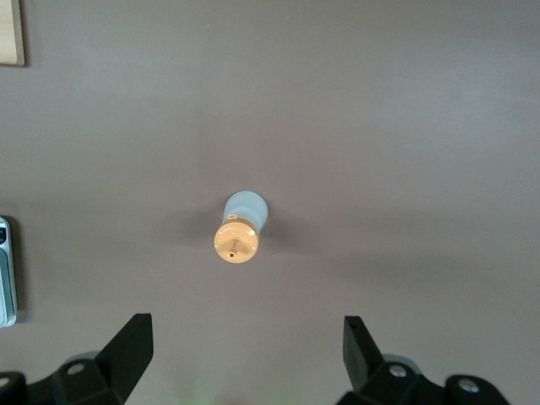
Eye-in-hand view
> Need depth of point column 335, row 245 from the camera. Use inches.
22.0 inches
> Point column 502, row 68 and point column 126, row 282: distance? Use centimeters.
70.7 centimeters
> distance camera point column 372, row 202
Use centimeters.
54.2 centimeters
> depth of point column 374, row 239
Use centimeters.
55.7 centimeters
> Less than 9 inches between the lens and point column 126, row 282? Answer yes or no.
no
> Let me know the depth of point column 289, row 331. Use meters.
0.598 meters
